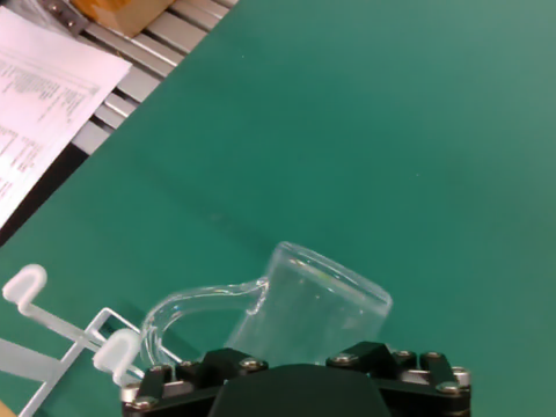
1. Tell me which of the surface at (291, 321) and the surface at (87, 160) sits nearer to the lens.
the surface at (291, 321)
